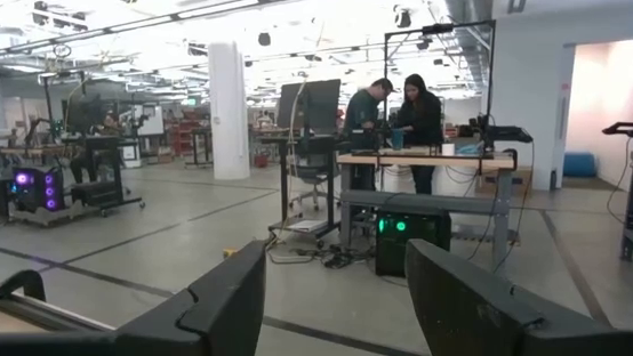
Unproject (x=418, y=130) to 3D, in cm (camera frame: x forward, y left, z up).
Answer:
(299.1, -80.7, 37.4)

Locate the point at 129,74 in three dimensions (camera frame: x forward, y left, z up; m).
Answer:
(5.432, 2.789, 1.541)

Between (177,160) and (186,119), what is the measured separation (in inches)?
27.77

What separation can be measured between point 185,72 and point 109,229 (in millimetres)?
2997

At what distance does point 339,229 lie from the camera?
119.52 inches

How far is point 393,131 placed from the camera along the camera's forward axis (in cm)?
282.4

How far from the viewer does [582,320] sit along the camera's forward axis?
0.198ft

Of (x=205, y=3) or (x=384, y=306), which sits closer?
(x=384, y=306)

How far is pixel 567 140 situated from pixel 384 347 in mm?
4875

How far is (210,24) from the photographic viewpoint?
497.7cm

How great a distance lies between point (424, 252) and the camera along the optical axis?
0.308ft

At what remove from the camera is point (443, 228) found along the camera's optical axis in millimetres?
2199

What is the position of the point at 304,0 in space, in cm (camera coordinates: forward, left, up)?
(444.4, 14.8, 210.5)

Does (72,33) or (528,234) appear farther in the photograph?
(72,33)

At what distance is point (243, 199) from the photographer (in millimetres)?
4575

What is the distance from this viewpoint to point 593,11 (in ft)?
15.32

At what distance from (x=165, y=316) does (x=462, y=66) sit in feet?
17.37

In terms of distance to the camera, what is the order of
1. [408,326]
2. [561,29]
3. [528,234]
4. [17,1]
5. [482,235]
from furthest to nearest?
[561,29], [17,1], [528,234], [482,235], [408,326]

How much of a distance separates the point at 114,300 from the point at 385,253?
1.68m

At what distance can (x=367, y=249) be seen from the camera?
9.278ft

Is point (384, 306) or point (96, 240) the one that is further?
point (96, 240)

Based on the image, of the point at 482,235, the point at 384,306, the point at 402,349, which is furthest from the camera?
the point at 482,235

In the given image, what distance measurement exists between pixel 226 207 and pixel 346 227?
1895mm
